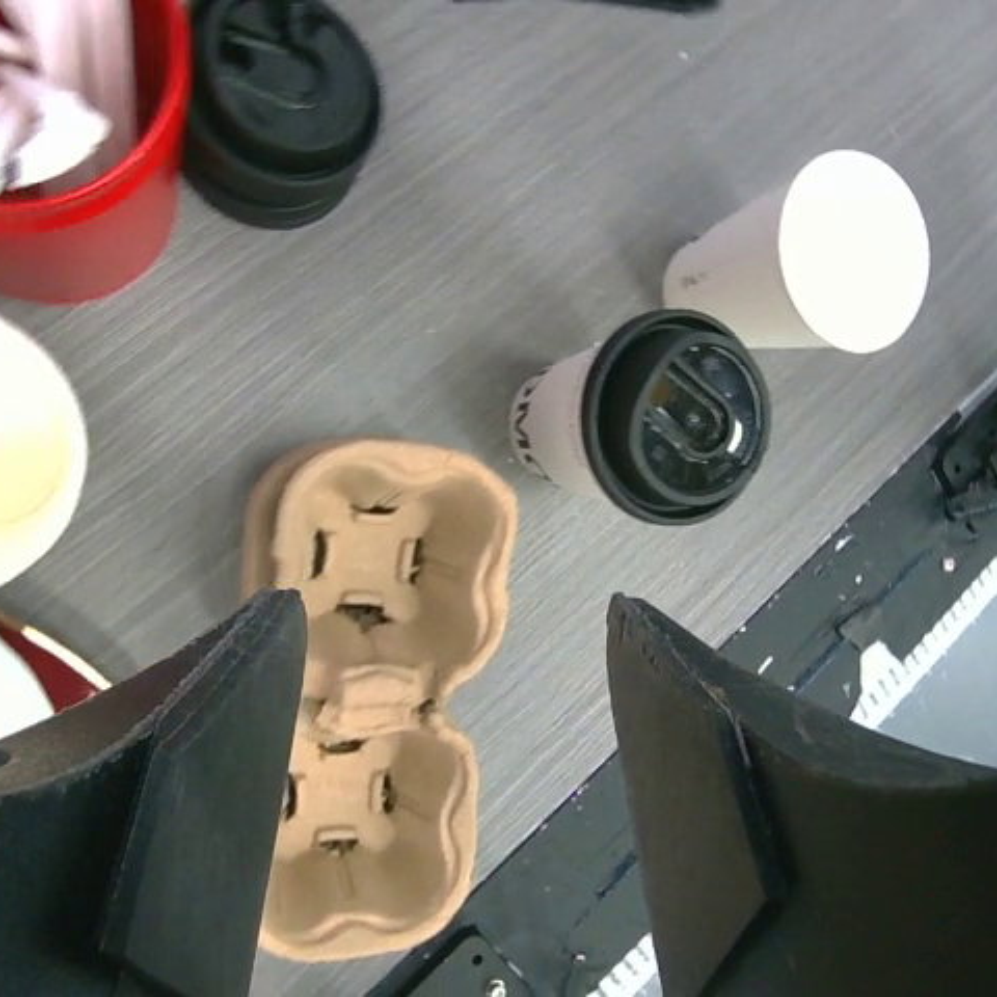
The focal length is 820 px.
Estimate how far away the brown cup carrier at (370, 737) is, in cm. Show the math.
Physical size ≈ 21.4 cm
Endpoints: (359, 957), (385, 440)
Size in the image = √((385 − 359)² + (957 − 440)²) = 518 px
Depth = focal length × physical size / size in the image = 820 × 21.4 / 518 = 33.9 cm
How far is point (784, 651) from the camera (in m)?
0.507
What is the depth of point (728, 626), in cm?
49.1
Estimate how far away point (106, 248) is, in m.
0.287
